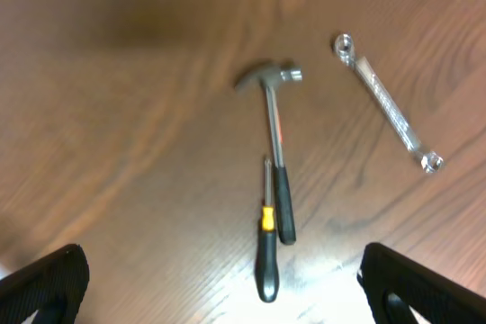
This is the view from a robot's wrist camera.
Input: As pictured, is the screwdriver at column 266, row 264 to the left or the right of the gripper fingers?
Output: right
Input: Could you work out how the hammer at column 272, row 75 must move to reach the screwdriver at column 266, row 264, in terms of the camera's left/right, up/down and forward/back? (Unit: centimeters)
Output: left by 0; down by 19; forward by 0
